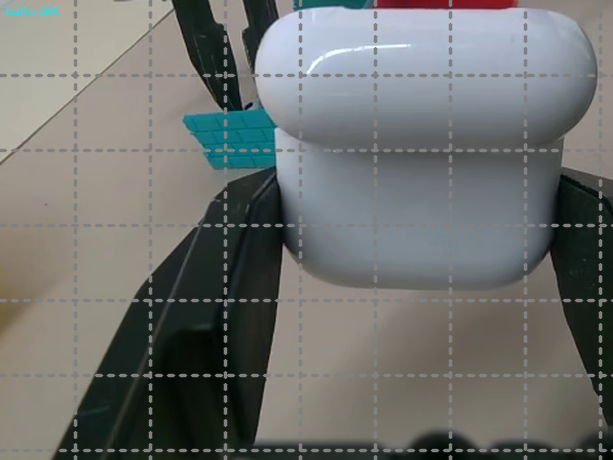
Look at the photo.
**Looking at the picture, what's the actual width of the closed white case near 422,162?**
0.048 m.

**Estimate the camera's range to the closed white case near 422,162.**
0.084 m.

